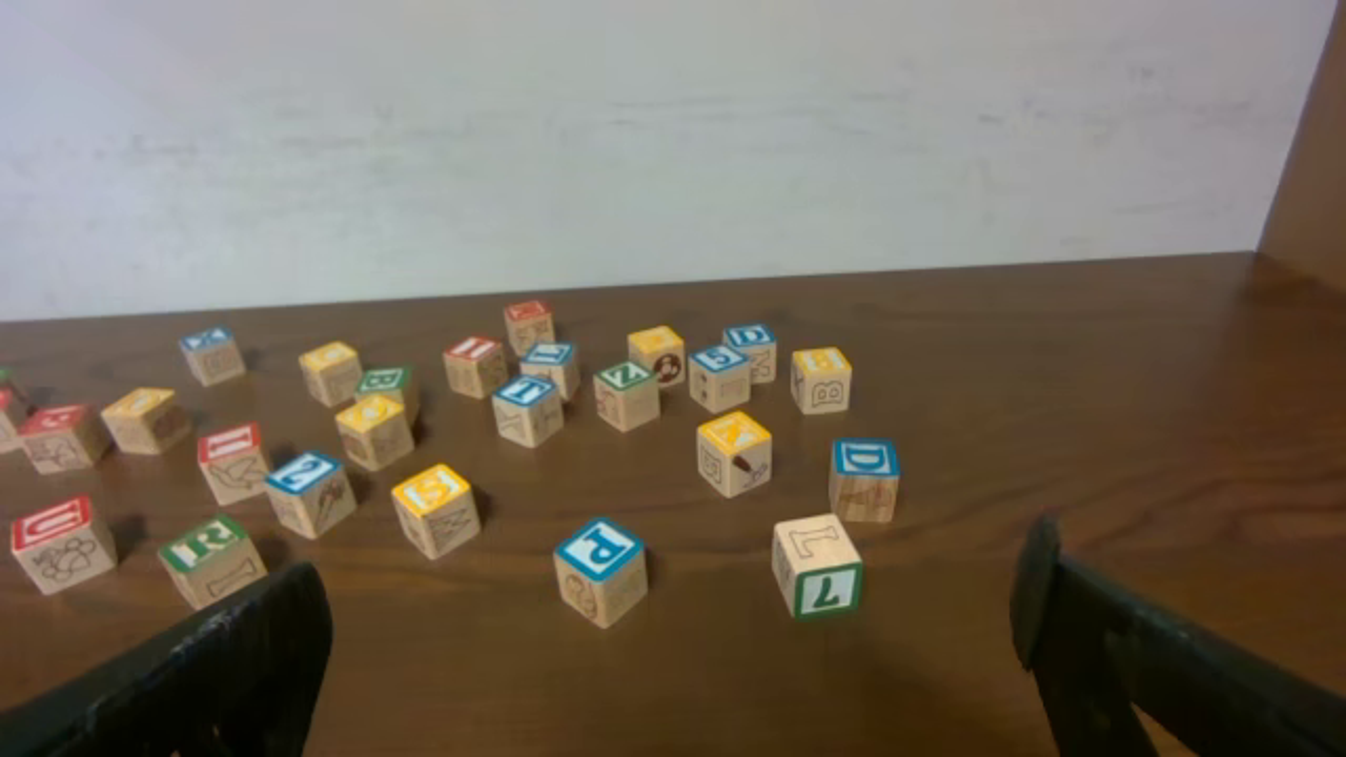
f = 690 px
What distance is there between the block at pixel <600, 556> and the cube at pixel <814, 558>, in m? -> Roughly 0.09 m.
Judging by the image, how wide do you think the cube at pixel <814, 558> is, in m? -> Roughly 0.04 m.
